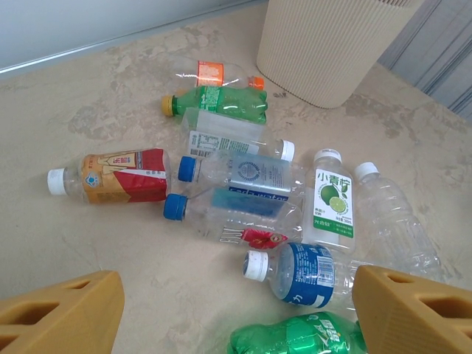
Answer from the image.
**What vertical direction in the picture is the white cap at (256, 261) from the yellow cap at (166, 102), up or down?
(1) down
(2) up**
1

**Which sideways direction should the gripper take to line up with the green bottle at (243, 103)?
(1) right
(2) left**
1

**With the yellow cap at (166, 102) as reference, select right or left: where is the green bottle in the image?
(1) left
(2) right**
2

